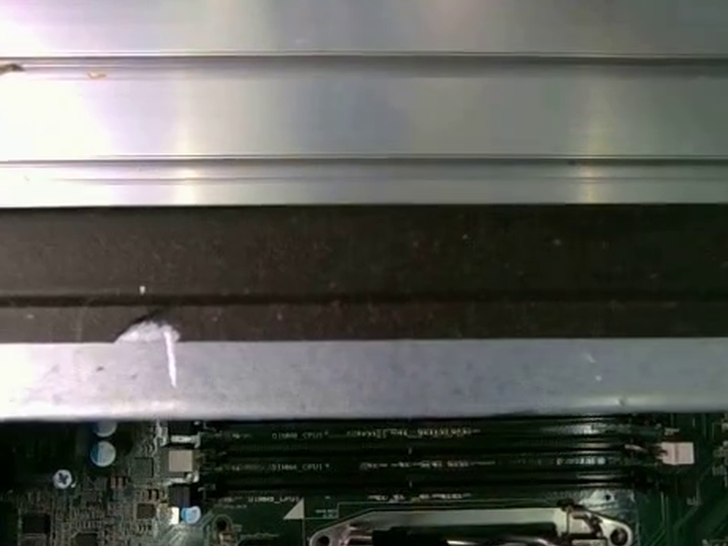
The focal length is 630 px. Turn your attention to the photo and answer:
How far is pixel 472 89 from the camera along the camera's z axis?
0.804 feet

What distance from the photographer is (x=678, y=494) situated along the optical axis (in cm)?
19.9

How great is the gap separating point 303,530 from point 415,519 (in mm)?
36

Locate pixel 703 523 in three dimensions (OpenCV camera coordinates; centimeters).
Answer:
(11.0, 8.1, 19.9)

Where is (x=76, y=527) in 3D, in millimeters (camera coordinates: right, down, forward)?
(-91, 80, 193)

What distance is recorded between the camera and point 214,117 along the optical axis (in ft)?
0.793

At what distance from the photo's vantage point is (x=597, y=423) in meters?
0.199

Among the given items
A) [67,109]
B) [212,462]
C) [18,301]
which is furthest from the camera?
[67,109]

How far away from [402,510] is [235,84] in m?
0.167

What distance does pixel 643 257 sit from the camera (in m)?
0.055

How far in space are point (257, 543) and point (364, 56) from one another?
18.0 cm

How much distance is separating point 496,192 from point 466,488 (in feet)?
0.367

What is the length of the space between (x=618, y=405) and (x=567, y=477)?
0.158 metres

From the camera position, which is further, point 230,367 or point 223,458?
point 223,458

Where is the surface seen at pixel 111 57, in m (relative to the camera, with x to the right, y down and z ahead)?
(-0.097, -0.083, 0.242)

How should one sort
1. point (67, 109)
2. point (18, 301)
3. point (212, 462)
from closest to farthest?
1. point (18, 301)
2. point (212, 462)
3. point (67, 109)

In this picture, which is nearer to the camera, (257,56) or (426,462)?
(426,462)

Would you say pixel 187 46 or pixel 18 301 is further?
pixel 187 46

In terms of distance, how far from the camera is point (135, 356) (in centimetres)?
5.4

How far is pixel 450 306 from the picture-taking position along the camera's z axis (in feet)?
0.181

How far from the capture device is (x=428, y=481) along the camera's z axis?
19.7 cm

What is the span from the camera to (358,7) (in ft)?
0.806

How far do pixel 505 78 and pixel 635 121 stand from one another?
0.054 metres
